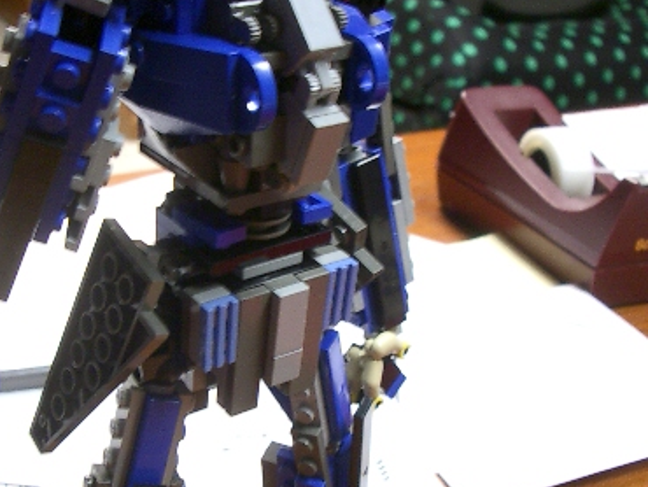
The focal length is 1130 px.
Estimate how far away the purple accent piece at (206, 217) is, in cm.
24.9
